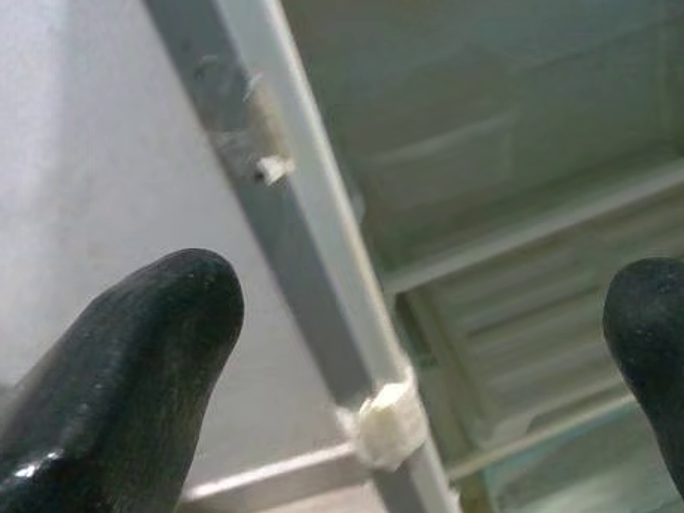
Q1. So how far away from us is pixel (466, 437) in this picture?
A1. 45.4 cm

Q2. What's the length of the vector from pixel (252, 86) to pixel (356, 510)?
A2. 86.7 cm

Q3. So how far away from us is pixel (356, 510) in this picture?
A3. 92.9 cm

